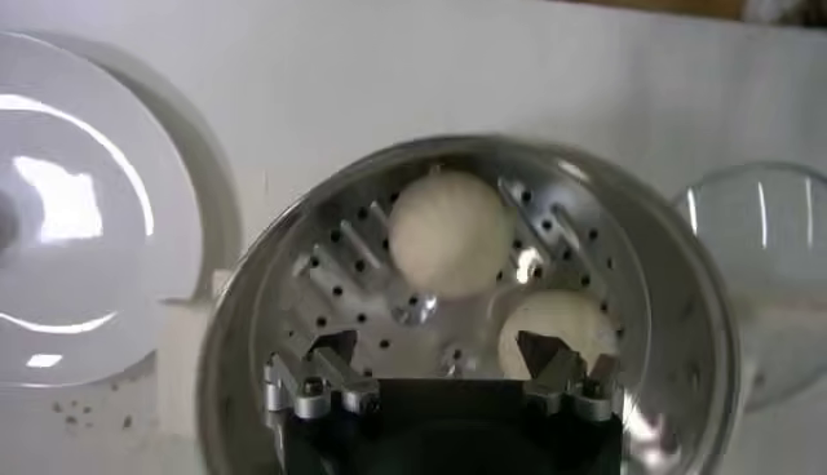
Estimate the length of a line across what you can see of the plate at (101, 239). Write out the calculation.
Real size: about 28.6 cm
Edge pixels: (101, 70), (101, 377)
Size in the image = 377 - 70 = 307 px
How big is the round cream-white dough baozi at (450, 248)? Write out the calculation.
Real size: about 7.4 cm
Edge pixels: (450, 172), (450, 297)
Size in the image = 297 - 172 = 125 px
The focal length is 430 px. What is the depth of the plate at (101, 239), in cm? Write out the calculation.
Depth = focal length * real size / size in the image = 430 * 28.6 / 307 = 40.1 cm
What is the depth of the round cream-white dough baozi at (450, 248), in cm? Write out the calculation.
Depth = focal length * real size / size in the image = 430 * 7.4 / 125 = 25.5 cm
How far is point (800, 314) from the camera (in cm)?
40.7
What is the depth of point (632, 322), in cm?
30.3
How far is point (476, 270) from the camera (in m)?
0.243
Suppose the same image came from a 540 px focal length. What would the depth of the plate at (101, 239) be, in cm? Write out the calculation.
Depth = focal length * real size / size in the image = 540 * 28.6 / 307 = 50.3 cm
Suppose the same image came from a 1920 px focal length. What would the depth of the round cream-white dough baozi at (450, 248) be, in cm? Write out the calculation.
Depth = focal length * real size / size in the image = 1920 * 7.4 / 125 = 113.7 cm
